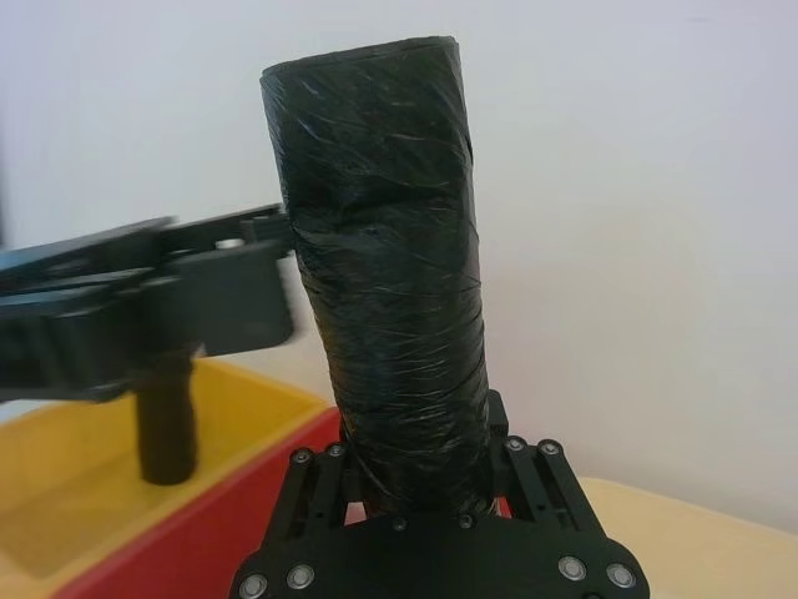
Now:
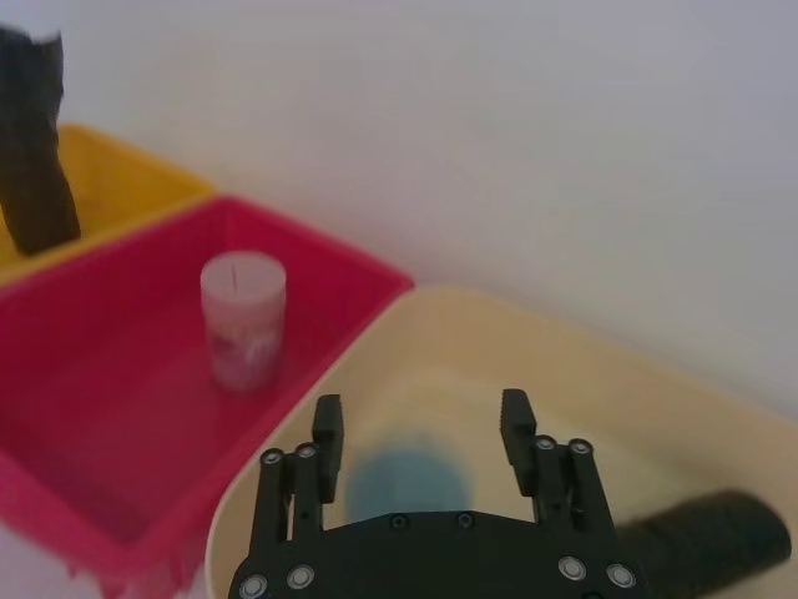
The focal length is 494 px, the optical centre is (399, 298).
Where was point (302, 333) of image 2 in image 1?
hidden
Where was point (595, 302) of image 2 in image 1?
[723, 481]
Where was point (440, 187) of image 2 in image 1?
[541, 381]
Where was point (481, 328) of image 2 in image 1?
[619, 521]
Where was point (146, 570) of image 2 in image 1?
out of view
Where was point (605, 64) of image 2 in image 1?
[680, 263]
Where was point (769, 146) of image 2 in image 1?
out of view
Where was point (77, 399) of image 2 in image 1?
out of view
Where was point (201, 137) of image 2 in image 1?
[304, 356]
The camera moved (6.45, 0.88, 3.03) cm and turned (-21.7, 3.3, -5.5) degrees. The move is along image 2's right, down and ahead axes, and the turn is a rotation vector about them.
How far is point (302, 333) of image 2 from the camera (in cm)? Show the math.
Same point in image 1: hidden, so can't triangulate
Depth by eye ~ 38.0 cm
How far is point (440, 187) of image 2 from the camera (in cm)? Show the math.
Same point in image 1: (541, 381)
Lens distortion: small
Corrected for the turn = (541, 381) rotated by (21.7, -3.3, 5.5) degrees = (511, 204)
Disparity in x = 511 - 440 = 71 px
Pixels from centre = 511 - 399 = 112 px
Depth = (focal length * move right - pixels from centre * move ahead) / disparity = (494 * 6.45 - 112 * 3.03) / 71 = (3186.3 - 339.36) / 71 = 2846.94 / 71 = 40.1 cm
